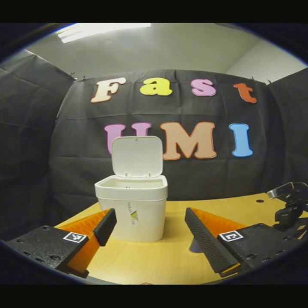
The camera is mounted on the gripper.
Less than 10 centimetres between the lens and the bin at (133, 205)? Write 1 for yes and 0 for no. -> 0
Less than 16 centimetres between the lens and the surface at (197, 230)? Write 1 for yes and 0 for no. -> 1
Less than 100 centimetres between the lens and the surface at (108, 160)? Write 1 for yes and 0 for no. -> 1
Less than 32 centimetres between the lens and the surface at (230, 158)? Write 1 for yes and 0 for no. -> 0
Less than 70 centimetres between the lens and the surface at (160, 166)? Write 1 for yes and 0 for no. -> 1
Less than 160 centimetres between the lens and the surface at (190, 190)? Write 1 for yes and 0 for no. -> 1
